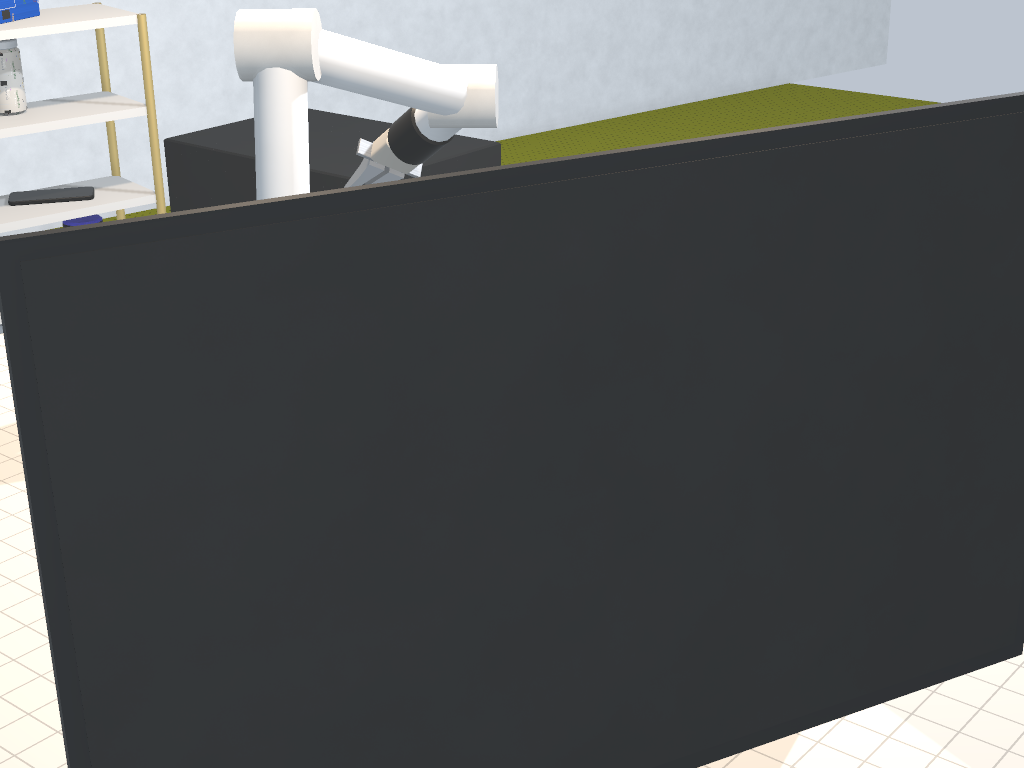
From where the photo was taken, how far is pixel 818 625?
2.881 ft

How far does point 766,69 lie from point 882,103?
1.707ft

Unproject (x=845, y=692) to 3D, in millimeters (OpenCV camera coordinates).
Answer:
(196, 182, 908)

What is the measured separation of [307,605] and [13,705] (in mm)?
519

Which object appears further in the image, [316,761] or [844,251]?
[844,251]

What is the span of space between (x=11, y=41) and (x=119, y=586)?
2.265 m

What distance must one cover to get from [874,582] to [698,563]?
0.131 metres

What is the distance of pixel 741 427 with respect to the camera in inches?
31.55

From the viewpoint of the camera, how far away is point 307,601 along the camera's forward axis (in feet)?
2.338

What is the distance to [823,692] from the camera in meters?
0.899

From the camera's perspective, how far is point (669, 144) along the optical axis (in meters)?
0.725

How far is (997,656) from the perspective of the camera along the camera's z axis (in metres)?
0.964

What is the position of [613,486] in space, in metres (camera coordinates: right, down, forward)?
(0.051, 0.052, 0.775)

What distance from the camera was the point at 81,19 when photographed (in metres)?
2.695

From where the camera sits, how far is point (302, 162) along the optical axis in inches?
61.46

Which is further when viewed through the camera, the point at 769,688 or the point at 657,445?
the point at 769,688

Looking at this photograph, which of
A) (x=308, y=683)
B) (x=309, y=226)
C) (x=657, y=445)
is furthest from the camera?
(x=657, y=445)

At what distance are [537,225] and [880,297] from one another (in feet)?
0.713

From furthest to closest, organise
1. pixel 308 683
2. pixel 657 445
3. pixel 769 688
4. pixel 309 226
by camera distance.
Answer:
pixel 769 688
pixel 657 445
pixel 308 683
pixel 309 226

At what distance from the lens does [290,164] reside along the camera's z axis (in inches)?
61.13

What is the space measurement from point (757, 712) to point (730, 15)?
211.66 inches

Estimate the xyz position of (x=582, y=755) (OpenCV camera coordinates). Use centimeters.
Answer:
(3.8, 19.9, 82.6)

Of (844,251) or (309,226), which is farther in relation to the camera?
(844,251)
